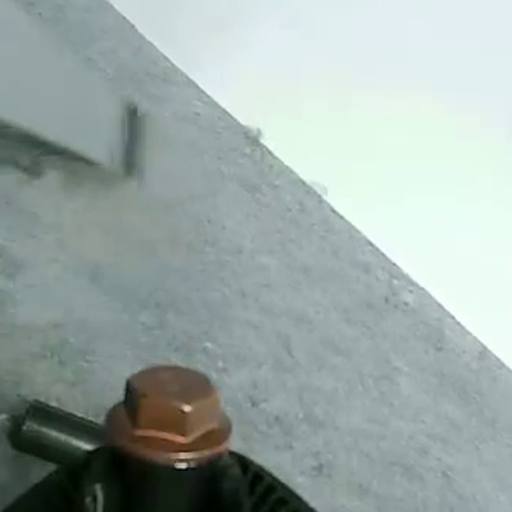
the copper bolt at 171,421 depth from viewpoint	11.3 cm
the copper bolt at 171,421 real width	2.1 cm
